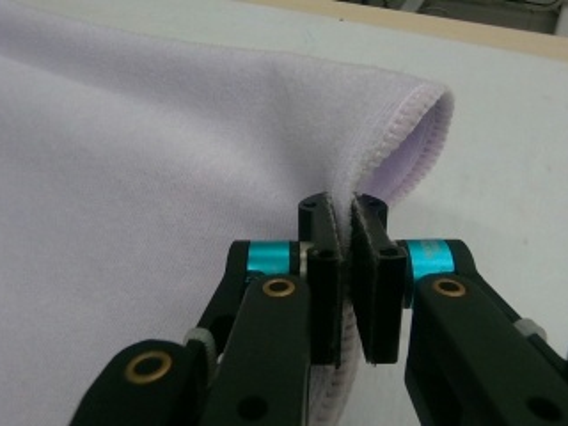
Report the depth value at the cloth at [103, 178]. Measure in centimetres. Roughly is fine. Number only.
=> 20
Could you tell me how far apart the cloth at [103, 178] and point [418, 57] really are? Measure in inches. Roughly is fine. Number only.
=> 9
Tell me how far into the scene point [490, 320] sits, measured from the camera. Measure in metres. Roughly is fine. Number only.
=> 0.06
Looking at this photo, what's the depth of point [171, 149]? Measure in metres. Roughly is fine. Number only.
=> 0.19
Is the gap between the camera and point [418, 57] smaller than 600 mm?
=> yes
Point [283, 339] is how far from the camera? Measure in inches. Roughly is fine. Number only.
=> 2
